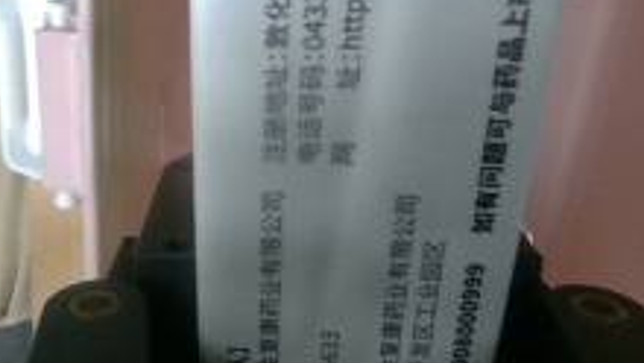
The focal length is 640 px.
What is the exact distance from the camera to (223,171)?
2.51 inches

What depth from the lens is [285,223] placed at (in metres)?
0.067

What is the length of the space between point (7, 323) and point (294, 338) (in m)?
0.325

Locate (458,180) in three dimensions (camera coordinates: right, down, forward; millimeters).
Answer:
(13, 0, 66)

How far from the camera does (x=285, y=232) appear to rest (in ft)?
0.220

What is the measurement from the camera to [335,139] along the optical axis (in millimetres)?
63

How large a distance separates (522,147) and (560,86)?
194mm

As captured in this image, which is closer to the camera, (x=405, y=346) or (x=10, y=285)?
(x=405, y=346)

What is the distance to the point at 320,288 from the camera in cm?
7.0

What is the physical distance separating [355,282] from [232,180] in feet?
0.059

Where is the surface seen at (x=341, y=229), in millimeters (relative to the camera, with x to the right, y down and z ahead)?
(2, 5, 68)

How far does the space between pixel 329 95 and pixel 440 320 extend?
2.9cm

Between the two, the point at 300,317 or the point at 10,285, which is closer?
the point at 300,317

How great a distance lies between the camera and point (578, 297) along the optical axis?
0.261 ft

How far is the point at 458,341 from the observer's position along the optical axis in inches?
2.92

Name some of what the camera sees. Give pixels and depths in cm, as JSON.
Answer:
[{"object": "medicine box", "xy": [373, 118], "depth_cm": 6.3}]

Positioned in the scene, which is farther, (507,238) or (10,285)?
(10,285)

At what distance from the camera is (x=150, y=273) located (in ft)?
0.252
